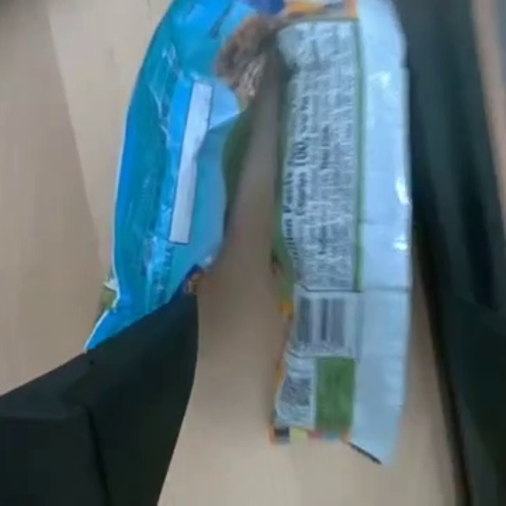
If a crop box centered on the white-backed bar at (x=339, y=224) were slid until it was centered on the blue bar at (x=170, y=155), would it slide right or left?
left
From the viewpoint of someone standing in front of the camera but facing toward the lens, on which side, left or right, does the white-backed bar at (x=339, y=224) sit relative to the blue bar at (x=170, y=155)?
left
